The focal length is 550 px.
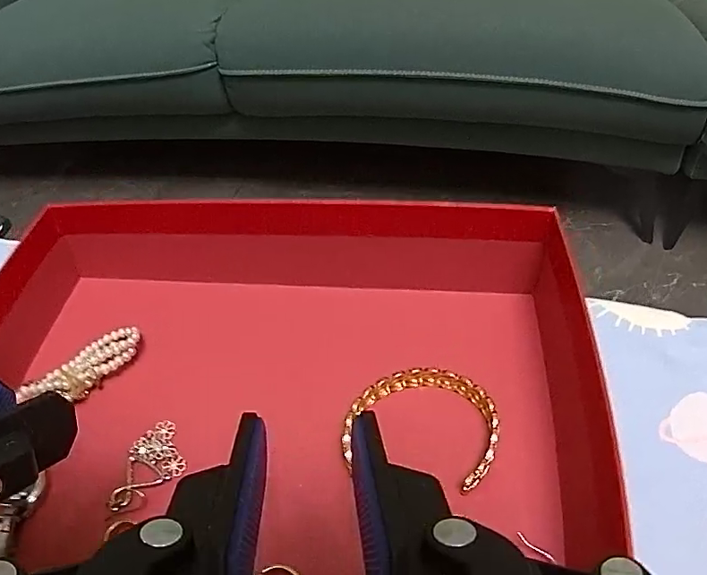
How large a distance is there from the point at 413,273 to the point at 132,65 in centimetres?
68.2

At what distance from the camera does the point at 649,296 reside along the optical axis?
0.77 metres

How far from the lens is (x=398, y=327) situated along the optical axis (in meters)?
0.24

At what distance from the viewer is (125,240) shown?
25.0 cm

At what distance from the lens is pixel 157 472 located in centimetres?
19.1

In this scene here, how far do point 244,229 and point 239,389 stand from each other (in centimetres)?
7.0

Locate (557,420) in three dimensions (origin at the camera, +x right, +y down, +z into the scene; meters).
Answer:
(0.078, 0.050, 0.196)

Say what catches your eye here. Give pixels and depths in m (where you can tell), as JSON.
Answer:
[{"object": "gold bangle", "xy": [431, 411]}, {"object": "red tray", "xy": [306, 223], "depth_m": 0.236}]

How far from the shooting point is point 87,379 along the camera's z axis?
0.705 feet

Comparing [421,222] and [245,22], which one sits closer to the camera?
[421,222]

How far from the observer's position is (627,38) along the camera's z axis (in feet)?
2.01

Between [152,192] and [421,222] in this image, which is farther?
[152,192]

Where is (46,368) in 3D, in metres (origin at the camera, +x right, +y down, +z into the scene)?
(-0.142, 0.038, 0.227)

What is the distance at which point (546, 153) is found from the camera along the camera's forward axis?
2.448 feet

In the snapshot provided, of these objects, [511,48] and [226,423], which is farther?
[511,48]

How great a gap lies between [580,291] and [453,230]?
6.5 centimetres

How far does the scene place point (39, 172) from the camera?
1143mm

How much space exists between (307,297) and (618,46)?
60.6cm
